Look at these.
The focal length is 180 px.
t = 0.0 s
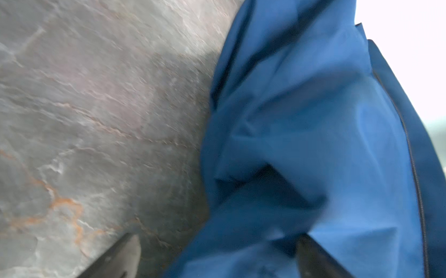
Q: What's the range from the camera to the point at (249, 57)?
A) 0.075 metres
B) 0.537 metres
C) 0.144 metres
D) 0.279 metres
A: C)
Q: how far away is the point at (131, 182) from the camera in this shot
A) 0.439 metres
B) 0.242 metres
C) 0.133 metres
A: C)
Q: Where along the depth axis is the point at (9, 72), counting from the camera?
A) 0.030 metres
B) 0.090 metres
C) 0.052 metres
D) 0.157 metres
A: B)
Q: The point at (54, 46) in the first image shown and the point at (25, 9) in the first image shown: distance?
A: 0.019 metres
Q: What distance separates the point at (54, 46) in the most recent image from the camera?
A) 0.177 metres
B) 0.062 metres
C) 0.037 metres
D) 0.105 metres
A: D)
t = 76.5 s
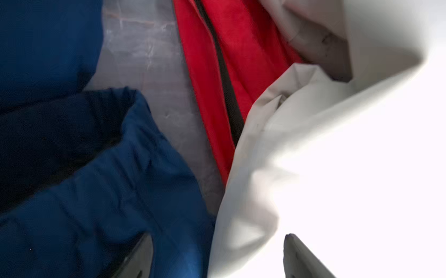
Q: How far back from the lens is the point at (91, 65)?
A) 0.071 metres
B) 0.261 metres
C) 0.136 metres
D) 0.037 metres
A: C)
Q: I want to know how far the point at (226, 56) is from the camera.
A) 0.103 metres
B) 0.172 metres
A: B)
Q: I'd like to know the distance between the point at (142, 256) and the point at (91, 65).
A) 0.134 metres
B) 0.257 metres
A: A)
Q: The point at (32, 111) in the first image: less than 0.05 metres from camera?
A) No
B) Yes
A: A)
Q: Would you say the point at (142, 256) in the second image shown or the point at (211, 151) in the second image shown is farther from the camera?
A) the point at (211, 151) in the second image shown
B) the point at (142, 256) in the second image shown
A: A)
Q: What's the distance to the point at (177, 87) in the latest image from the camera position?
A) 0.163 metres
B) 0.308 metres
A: A)
